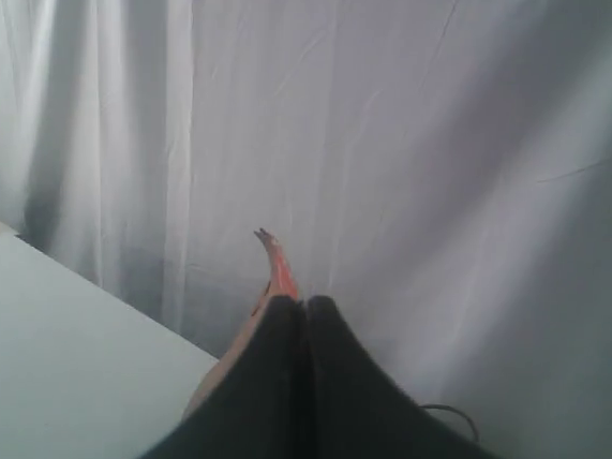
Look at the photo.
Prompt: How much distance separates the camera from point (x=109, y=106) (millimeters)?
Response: 1067

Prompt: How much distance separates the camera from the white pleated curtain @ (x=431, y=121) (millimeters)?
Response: 688

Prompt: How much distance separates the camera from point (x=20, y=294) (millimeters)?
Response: 1058

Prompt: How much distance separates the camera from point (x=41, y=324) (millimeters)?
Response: 983

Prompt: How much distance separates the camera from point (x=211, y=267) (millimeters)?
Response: 1049

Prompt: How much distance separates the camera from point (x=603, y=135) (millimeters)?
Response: 586

